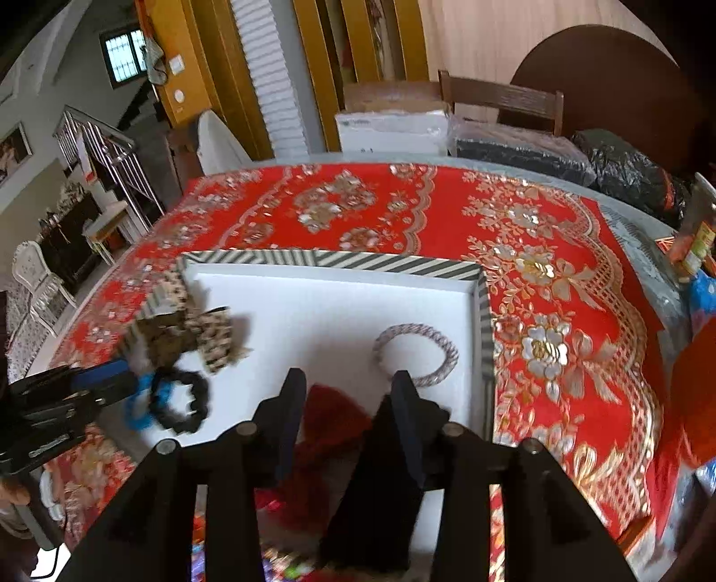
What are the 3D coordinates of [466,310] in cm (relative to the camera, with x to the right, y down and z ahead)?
(10.3, 0.3, 21.7)

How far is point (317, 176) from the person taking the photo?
445mm

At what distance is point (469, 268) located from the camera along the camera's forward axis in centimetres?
20.8

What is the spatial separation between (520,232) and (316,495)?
0.338m

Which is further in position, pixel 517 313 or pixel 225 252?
pixel 225 252

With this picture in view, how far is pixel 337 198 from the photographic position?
38.3 cm

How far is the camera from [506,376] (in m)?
0.177

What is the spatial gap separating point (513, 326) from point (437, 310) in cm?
6.9

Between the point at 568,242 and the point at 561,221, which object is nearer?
the point at 568,242

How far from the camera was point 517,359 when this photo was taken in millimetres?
183

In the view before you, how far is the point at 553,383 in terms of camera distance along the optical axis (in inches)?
6.37

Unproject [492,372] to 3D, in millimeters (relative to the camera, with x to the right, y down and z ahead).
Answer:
(90, 40, 147)

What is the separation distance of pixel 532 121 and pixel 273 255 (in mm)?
940

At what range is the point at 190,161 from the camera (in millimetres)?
1015

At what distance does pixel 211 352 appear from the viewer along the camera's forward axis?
20.2 cm

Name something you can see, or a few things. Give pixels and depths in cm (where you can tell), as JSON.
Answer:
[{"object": "braided bracelet", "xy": [416, 354]}, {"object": "red bow", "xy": [331, 417], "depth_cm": 16.5}]

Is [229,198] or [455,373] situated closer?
[455,373]

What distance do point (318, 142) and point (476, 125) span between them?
789mm
